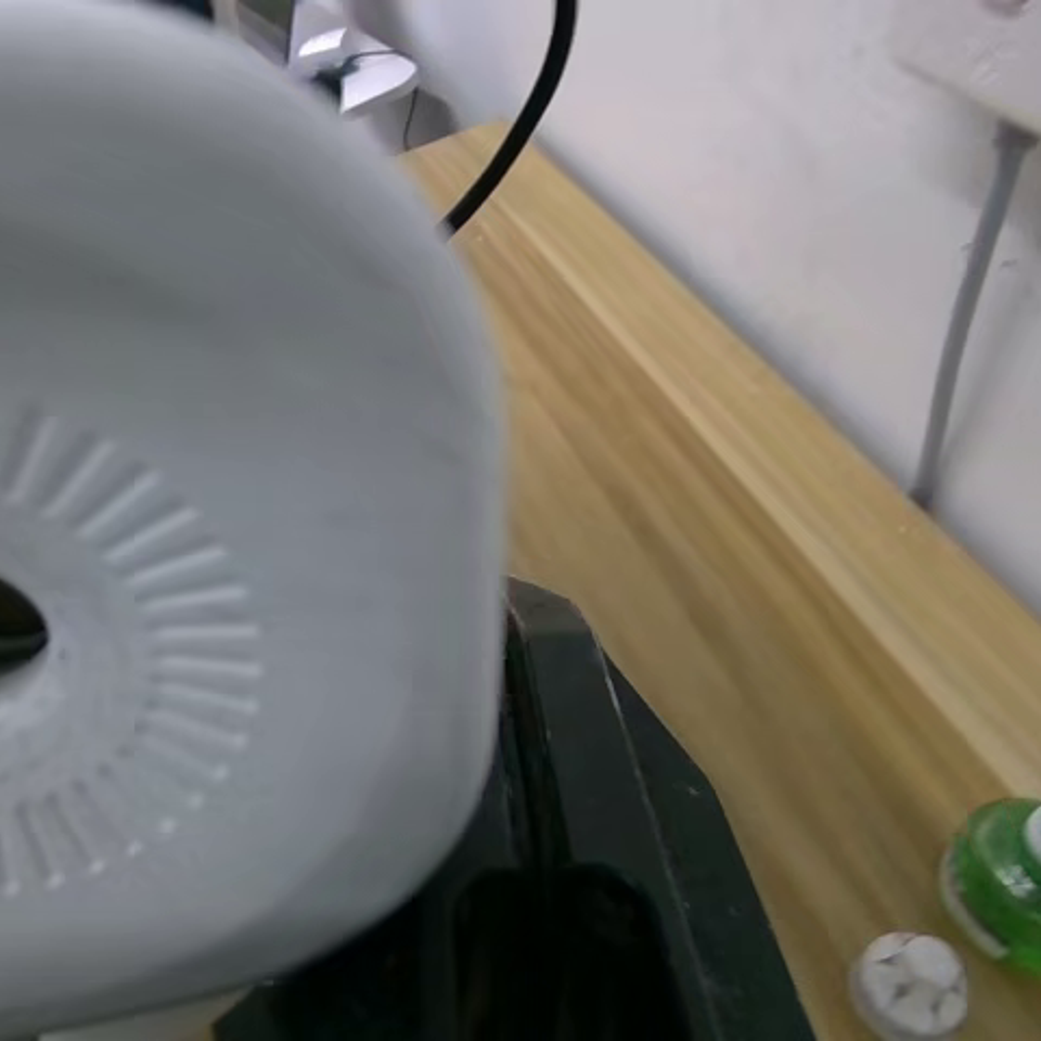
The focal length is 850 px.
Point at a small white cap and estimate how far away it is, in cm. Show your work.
Location: (905, 979)
Opposite edges: (851, 986), (968, 986)
Size in the image = 968 − 851 = 117 px
Real size ≈ 3.3 cm
Distance = focal length × real size / size in the image = 850 × 3.3 / 117 = 24.0 cm
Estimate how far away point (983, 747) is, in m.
0.293
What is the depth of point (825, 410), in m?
0.454
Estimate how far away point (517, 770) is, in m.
0.066
